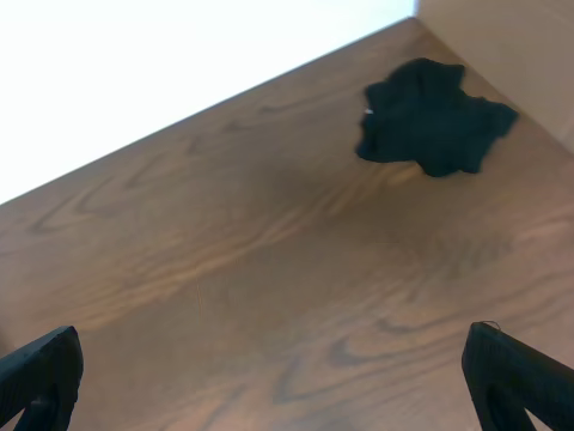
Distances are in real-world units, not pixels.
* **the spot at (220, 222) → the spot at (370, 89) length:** 349 millimeters
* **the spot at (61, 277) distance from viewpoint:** 663 millimeters
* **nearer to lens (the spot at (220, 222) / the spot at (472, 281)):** The spot at (472, 281)
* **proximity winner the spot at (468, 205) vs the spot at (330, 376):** The spot at (330, 376)
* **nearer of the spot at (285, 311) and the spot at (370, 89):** The spot at (285, 311)
